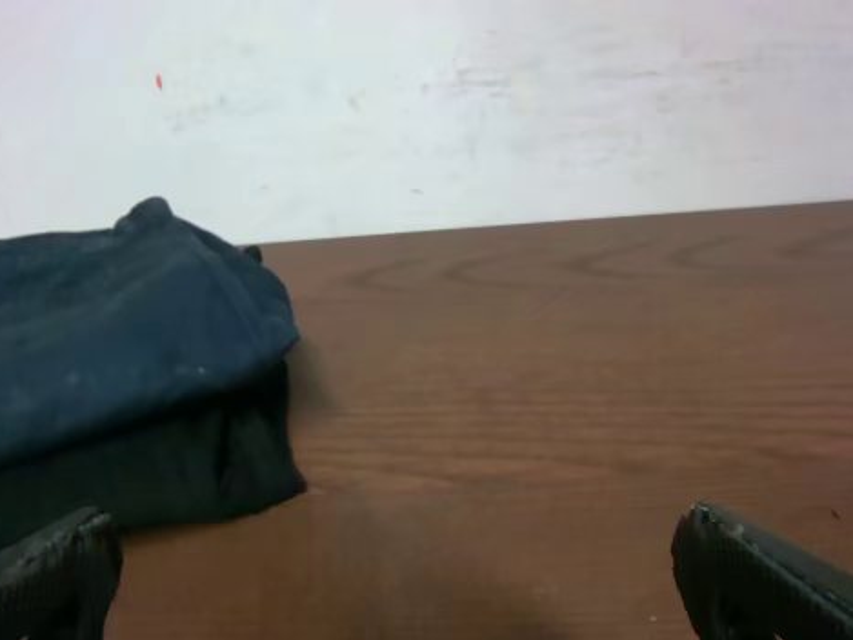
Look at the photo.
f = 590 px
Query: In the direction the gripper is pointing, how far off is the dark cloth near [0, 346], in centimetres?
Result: 17.2 cm
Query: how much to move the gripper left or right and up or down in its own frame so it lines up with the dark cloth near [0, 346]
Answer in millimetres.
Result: Left: 187 mm; down: 57 mm
